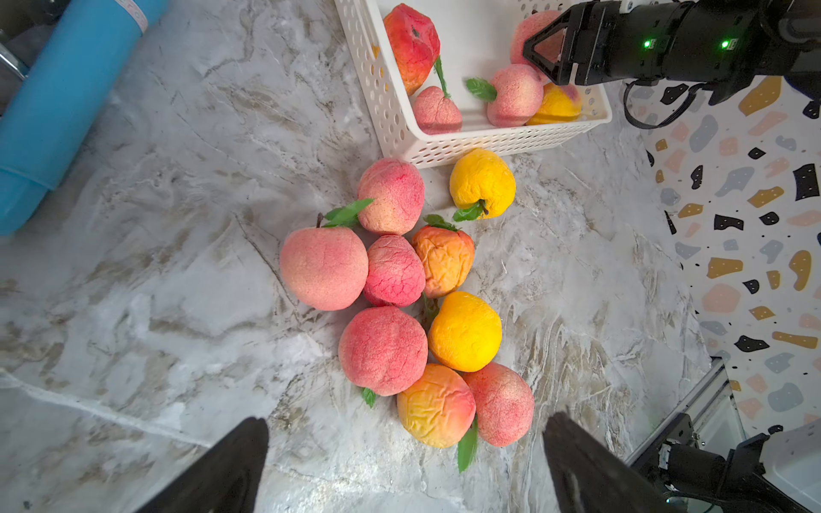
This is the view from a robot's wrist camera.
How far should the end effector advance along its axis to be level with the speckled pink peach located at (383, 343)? 11.1 cm
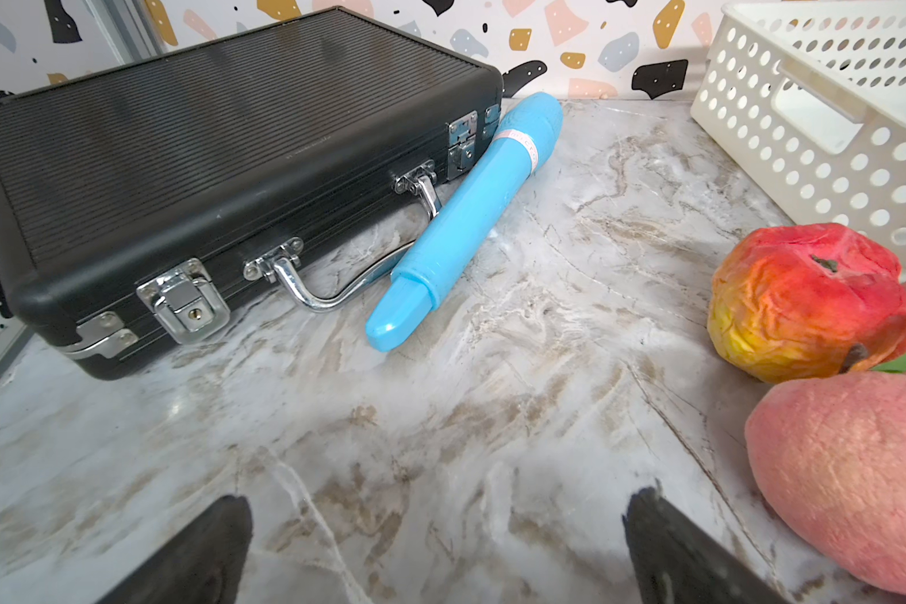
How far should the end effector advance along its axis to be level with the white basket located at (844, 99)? 18.5 cm
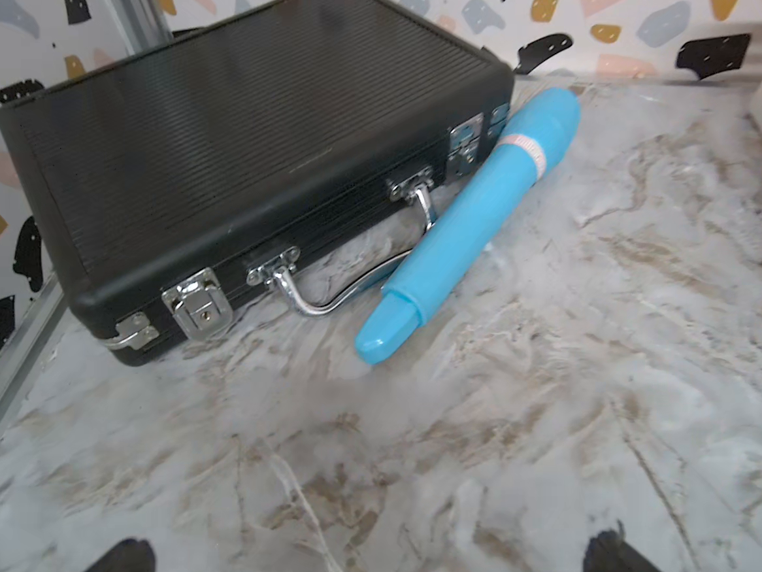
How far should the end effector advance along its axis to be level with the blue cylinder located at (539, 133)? 24.3 cm
